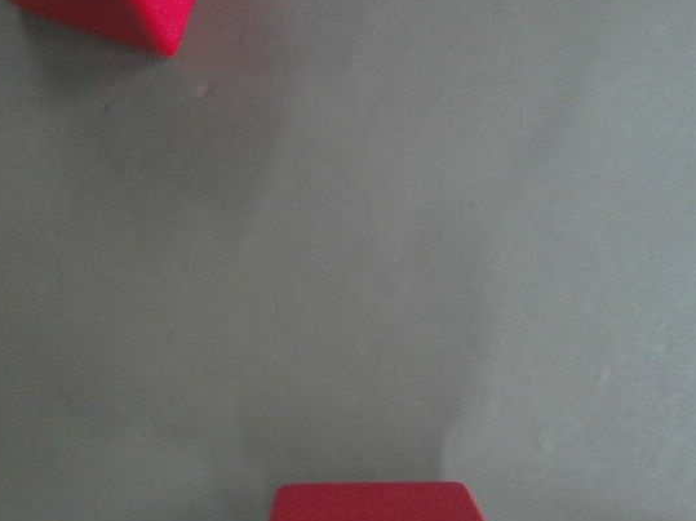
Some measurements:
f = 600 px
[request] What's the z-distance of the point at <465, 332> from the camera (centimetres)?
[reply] 18.5 centimetres
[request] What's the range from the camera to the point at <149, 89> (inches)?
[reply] 7.0 inches
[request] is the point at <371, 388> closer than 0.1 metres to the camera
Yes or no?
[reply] no
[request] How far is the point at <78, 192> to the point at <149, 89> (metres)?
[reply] 0.037 metres
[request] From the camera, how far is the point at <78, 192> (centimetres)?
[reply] 17.5 centimetres
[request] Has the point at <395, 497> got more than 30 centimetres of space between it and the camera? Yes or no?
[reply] no
